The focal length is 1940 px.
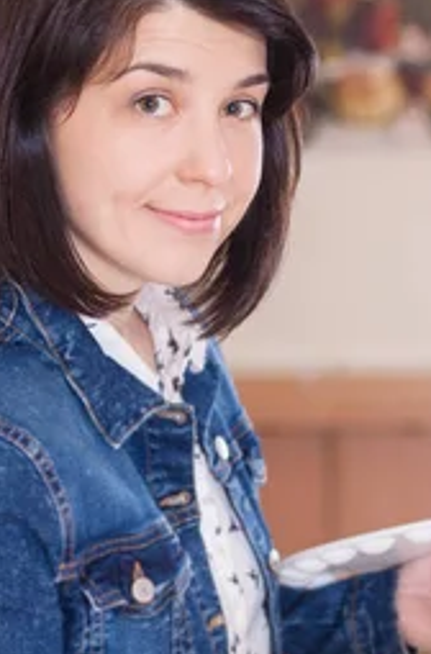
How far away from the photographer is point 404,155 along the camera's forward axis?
27.5 feet

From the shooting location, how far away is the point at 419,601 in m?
1.82

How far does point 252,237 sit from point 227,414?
0.54 ft

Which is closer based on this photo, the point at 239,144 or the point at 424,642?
the point at 239,144

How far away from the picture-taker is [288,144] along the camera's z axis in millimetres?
1747

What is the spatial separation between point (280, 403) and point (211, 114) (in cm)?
629

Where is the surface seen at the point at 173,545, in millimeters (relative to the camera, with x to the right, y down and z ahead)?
(-32, 165, 1464)

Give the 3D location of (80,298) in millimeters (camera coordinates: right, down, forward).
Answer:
(-104, -22, 1504)

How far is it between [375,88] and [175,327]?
6.79 metres

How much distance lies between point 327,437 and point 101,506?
6.40 metres

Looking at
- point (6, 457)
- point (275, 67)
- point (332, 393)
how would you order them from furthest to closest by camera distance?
point (332, 393) → point (275, 67) → point (6, 457)

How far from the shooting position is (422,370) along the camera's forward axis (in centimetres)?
836

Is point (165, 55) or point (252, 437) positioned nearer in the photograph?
point (165, 55)

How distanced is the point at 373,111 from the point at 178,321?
6777 mm

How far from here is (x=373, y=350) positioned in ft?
27.7

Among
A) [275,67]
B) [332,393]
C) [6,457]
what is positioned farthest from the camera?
[332,393]

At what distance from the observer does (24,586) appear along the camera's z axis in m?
1.33

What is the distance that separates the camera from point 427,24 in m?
8.38

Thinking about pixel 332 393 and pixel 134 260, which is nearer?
pixel 134 260

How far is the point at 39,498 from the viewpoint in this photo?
1364mm

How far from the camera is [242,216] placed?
5.54 ft

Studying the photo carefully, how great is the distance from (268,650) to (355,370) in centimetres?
679

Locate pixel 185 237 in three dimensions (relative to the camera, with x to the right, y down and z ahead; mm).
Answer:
(-22, -68, 1485)
